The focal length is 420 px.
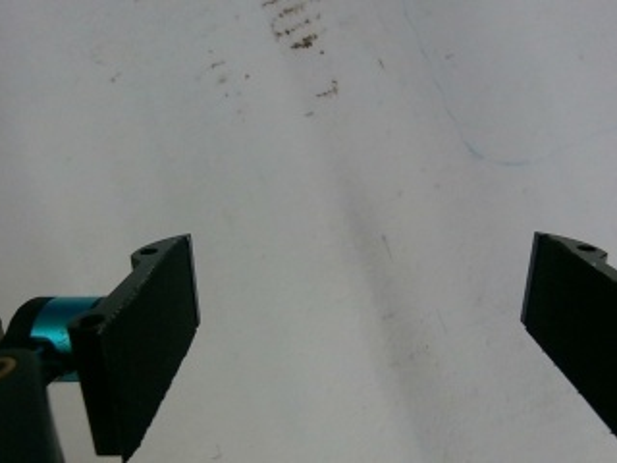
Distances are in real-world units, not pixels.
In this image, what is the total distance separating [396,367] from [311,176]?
0.120 m

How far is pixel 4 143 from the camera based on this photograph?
0.867 ft

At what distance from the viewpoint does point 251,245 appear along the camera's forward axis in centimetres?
24.7

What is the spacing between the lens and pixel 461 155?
23.8cm

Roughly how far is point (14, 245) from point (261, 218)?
0.511 feet

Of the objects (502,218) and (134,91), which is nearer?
(502,218)

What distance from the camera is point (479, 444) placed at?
0.231 meters

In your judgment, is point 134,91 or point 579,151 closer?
point 579,151

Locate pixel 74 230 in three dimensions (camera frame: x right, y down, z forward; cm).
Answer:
(-14.3, -0.1, 25.7)

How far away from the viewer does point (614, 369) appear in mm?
73

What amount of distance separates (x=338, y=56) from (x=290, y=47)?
30mm

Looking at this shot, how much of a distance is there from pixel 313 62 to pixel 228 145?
70 mm

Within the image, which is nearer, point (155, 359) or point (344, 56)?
point (155, 359)

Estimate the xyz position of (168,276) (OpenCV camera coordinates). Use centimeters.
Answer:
(-3.0, 1.0, 8.9)

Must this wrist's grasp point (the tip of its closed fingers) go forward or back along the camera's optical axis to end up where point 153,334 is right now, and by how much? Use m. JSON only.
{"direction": "back", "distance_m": 0.031}

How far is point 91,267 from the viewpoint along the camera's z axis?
0.255 meters

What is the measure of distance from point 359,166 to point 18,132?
0.214m

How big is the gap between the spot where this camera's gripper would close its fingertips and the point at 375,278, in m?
0.132

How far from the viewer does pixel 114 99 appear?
0.258 m

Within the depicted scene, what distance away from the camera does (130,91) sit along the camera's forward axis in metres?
0.258

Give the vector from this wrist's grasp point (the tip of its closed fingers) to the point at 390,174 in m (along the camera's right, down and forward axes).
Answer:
(0.037, -0.039, 0.129)

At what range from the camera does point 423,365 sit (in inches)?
9.27

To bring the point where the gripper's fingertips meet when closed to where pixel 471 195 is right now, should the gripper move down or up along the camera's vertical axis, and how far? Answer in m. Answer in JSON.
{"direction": "up", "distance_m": 0.027}

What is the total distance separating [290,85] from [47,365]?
21.2 cm

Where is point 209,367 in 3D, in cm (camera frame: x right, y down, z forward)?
(-5.8, 8.0, 24.6)
